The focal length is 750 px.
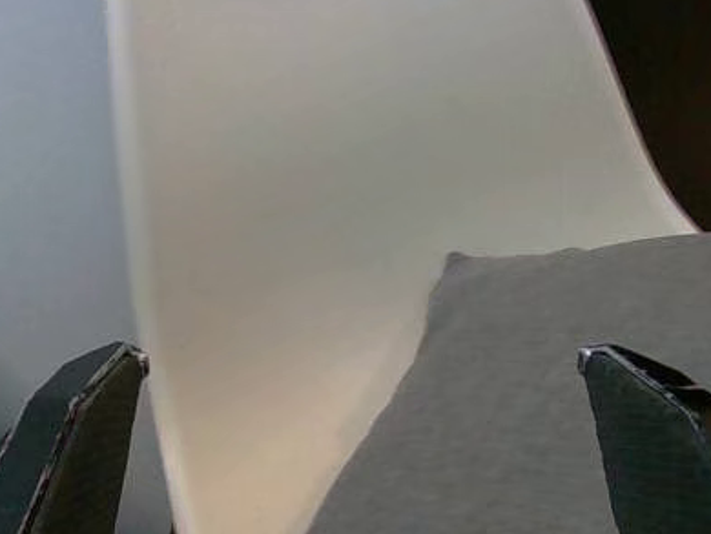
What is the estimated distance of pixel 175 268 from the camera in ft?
1.27

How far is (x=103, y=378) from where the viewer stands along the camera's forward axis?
3.61 inches

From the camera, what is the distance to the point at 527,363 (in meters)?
0.31

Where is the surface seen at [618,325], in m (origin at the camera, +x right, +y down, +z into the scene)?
(0.107, 0.024, 0.308)

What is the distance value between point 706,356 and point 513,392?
71 mm

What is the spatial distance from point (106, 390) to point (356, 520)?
196 mm

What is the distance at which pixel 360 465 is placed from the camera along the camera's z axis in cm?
29.7

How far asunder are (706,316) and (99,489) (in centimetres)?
26.4

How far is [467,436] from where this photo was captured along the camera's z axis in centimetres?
28.4

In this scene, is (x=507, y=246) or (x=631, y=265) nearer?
(x=631, y=265)

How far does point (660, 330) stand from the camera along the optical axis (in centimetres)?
29.7

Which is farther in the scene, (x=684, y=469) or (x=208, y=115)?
(x=208, y=115)

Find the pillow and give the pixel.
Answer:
(586, 496)

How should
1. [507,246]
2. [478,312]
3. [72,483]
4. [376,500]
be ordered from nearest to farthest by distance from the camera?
[72,483]
[376,500]
[478,312]
[507,246]

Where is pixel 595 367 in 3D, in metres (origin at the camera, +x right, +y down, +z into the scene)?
(0.036, 0.015, 0.112)

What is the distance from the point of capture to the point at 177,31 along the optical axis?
37.7cm

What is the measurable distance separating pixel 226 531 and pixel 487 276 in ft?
0.62

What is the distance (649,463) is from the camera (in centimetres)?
9.4
